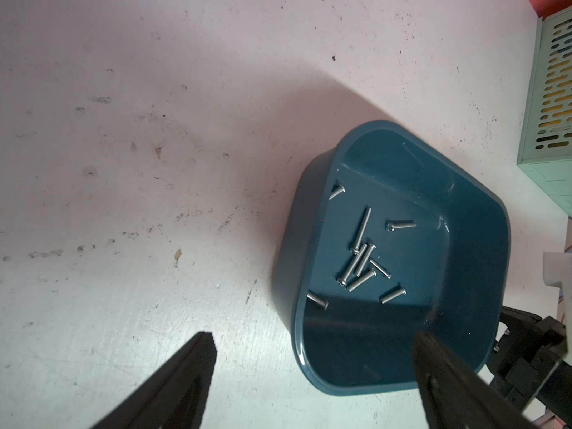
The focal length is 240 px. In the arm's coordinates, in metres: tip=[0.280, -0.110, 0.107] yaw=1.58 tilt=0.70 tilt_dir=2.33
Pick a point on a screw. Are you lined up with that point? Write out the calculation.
Screw: pixel (371, 273)
Where the gripper would land, going straight down: (243, 282)
Error right in the image ≈ 0.122 m
Error up in the image ≈ -0.009 m (measured in the arm's xy plane; from this camera angle, the point appears above the landing spot)
Image right, in the arm's axes = (cos(yaw), sin(yaw)) = (cos(1.58), sin(1.58)) = (-0.009, 1.000)
Image up, in the arm's axes = (-sin(yaw), cos(yaw)) = (-1.000, -0.009)
Move = error right · image right + error up · image up = 0.122 · (-0.009, 1.000) + (-0.009) · (-1.000, -0.009) = (0.008, 0.122) m
Target = tip + move = (0.280, -0.110) + (0.008, 0.122) = (0.288, 0.012) m
Distance to move = √(0.008² + 0.122²) = 0.122 m
Lined up (within 0.02 m)? 0.122 ≥ 0.02, so no
